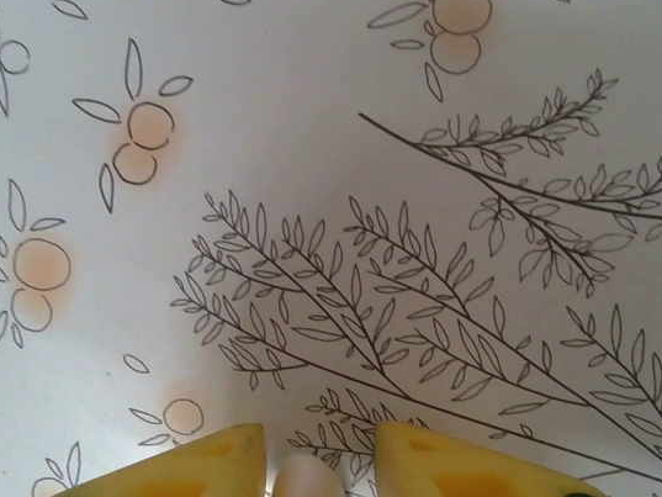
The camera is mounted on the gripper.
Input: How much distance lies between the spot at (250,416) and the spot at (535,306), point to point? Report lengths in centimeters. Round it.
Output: 6cm
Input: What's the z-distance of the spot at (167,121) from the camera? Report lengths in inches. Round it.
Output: 4in
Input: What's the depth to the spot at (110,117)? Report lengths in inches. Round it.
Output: 4in
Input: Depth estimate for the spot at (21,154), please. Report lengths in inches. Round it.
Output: 4in
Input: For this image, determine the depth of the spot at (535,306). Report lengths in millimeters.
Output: 90mm
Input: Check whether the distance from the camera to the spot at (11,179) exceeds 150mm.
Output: No
